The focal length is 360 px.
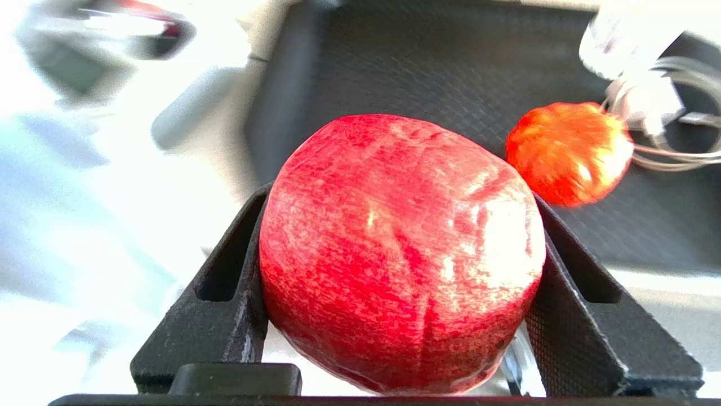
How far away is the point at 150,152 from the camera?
0.326m

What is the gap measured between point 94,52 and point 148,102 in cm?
8.5

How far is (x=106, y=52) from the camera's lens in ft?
1.103

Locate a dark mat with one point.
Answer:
(422, 68)

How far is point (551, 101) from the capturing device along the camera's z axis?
0.355m

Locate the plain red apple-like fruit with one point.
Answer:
(394, 247)

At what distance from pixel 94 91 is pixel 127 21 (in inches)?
3.36

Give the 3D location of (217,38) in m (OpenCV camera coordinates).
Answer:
(-0.141, -0.161, 0.351)

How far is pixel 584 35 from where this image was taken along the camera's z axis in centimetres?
36.5

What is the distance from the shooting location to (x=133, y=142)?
31.2 cm

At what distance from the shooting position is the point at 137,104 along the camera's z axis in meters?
0.315

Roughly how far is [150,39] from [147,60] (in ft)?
0.091

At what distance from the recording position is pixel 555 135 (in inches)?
10.04

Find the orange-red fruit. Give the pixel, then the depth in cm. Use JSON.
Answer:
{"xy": [569, 152], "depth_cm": 24.5}

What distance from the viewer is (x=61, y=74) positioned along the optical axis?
1.052 feet

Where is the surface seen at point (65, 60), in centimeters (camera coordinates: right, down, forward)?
(-26.9, -13.1, 32.7)
